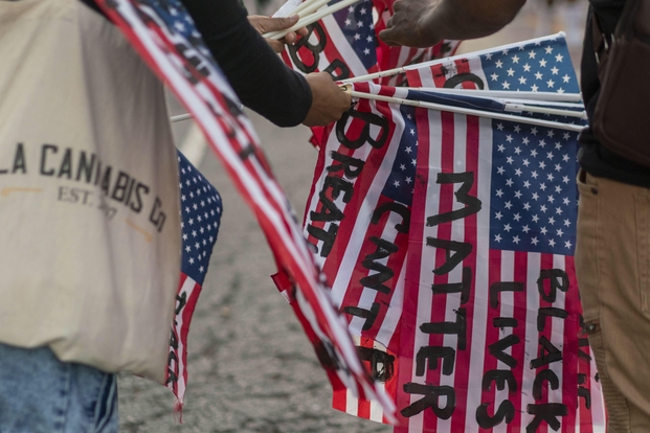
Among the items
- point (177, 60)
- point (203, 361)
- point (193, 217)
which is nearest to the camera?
point (177, 60)

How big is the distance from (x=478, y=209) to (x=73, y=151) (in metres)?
1.83

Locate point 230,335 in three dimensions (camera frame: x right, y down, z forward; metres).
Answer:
(-0.38, 0.47, 8.65)

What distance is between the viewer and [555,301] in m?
5.10

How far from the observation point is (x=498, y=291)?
5.11m

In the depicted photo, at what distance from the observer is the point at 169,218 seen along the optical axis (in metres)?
3.78

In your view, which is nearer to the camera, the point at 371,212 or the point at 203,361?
the point at 371,212

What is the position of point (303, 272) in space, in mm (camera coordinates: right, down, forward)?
(-33, 84, 3246)

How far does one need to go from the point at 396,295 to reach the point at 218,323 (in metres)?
3.76

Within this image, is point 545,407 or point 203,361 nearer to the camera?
point 545,407

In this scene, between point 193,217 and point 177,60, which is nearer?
point 177,60

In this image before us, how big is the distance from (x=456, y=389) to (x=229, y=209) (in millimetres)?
7178

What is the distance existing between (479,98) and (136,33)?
6.35 feet

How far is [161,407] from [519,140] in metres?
2.54

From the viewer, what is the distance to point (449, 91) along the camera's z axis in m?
5.12

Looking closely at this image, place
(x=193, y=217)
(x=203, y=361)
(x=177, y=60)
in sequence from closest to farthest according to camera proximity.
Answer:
(x=177, y=60) < (x=193, y=217) < (x=203, y=361)

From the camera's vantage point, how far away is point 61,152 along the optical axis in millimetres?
3438

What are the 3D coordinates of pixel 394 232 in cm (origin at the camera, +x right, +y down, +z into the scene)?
(17, 4, 520)

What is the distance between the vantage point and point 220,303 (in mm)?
9311

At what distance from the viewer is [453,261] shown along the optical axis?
16.7 ft

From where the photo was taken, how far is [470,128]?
511cm

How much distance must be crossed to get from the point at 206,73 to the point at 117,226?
32 centimetres

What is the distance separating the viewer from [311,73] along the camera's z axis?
16.0 ft
